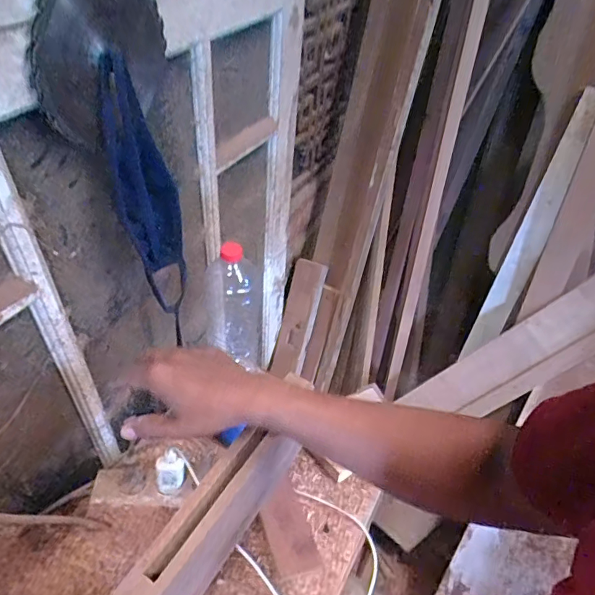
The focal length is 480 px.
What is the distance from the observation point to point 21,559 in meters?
0.604

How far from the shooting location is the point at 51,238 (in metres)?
0.537

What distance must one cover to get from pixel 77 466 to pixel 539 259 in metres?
1.142

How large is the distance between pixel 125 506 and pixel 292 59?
0.759 meters

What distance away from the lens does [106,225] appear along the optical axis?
1.930 feet

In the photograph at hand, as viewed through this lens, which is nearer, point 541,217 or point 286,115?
point 286,115

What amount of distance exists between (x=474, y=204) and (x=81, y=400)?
1135 mm

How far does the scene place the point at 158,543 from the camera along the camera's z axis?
408 mm

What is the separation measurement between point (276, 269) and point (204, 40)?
61.1 centimetres

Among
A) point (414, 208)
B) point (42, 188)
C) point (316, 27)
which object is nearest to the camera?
point (42, 188)

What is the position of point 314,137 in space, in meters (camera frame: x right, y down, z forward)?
(0.042, -0.393, 1.176)

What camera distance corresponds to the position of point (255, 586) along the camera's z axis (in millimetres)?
617

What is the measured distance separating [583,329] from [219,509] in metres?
0.989

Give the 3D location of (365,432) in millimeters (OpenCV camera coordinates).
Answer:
(58, 114, 405)

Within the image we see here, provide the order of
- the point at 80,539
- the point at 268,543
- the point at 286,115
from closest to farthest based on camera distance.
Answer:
the point at 80,539 → the point at 268,543 → the point at 286,115

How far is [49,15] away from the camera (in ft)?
1.357

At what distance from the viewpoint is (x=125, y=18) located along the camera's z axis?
18.90 inches

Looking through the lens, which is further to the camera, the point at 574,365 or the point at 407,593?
the point at 407,593

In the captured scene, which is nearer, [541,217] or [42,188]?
[42,188]

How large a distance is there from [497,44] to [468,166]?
35.8cm

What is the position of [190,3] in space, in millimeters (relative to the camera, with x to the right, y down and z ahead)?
(-126, -347, 563)

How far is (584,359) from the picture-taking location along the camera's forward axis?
114.3 cm

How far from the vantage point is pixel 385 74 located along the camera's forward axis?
101.7 cm
